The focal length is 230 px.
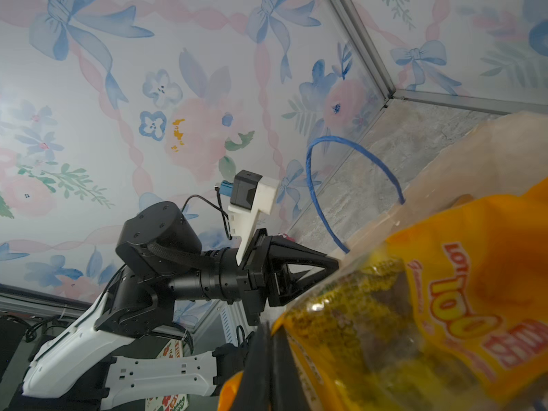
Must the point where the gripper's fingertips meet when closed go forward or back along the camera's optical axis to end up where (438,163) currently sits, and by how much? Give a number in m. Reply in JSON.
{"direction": "forward", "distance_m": 0.121}

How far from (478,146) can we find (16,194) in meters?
0.764

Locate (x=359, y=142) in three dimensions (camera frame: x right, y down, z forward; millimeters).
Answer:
(250, -174, 681)

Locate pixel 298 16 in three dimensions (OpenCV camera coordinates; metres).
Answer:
(0.056, -0.414, 0.541)

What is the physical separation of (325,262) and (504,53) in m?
0.482

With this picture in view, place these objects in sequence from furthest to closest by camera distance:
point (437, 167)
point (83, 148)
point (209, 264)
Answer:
point (83, 148)
point (209, 264)
point (437, 167)

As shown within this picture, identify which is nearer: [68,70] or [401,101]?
[68,70]

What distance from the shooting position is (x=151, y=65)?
461 mm

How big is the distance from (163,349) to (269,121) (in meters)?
0.832

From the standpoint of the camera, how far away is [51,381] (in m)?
0.311

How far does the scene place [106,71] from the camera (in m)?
0.435

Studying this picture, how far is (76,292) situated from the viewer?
62.5cm

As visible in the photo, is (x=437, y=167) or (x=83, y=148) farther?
(x=83, y=148)

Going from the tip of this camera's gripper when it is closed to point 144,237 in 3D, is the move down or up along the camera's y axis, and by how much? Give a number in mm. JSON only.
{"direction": "up", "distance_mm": 21}

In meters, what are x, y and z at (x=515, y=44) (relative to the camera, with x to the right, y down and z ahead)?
(0.393, -0.245, 0.385)

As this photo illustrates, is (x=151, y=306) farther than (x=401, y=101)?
No

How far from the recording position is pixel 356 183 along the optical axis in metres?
0.622

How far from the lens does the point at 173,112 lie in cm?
51.1

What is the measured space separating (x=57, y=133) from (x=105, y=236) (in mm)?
246

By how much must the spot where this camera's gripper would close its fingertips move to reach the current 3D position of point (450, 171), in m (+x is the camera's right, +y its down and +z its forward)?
(0.167, -0.080, 0.123)

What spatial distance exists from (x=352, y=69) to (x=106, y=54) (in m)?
0.584

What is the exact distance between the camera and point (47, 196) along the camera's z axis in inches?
19.23

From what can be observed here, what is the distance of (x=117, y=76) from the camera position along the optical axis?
1.461 feet

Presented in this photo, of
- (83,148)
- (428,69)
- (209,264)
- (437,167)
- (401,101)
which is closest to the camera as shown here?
(437,167)

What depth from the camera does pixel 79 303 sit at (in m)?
0.638

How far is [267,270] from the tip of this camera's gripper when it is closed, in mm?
154

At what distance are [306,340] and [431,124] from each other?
2.031ft
